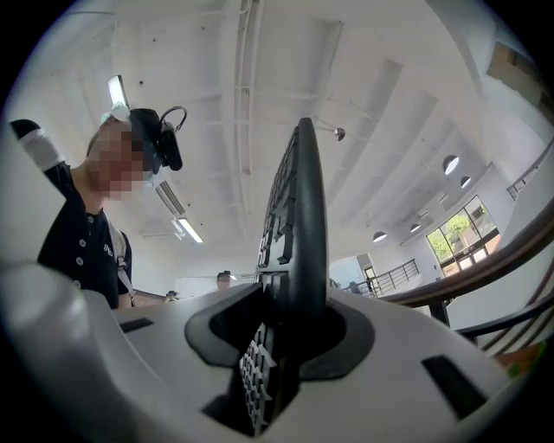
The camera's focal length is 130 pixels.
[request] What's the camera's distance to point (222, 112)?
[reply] About 5.0 feet.
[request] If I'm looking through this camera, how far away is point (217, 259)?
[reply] Somewhere near 13.7 feet.
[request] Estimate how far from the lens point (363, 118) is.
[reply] About 6.7 feet from the camera.
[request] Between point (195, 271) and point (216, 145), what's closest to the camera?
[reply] That's point (216, 145).
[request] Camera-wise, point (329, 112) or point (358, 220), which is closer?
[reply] Point (329, 112).
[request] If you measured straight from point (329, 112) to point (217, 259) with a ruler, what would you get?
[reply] Estimated: 16.7 feet.
